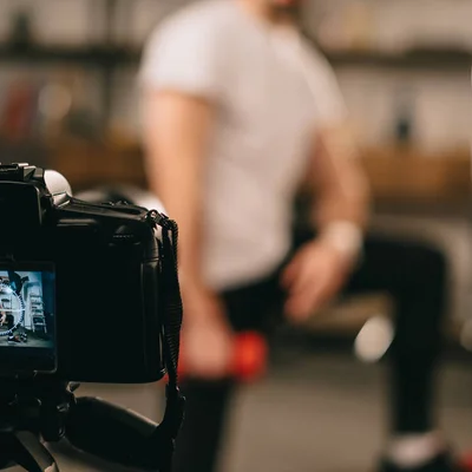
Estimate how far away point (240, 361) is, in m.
1.35
